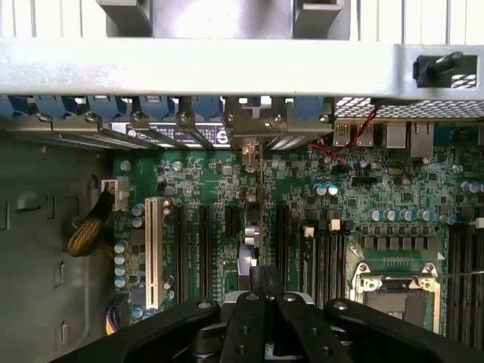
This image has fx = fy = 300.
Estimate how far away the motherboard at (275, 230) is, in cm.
24.6
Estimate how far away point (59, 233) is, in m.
0.180
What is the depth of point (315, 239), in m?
0.238
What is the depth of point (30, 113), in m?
0.126
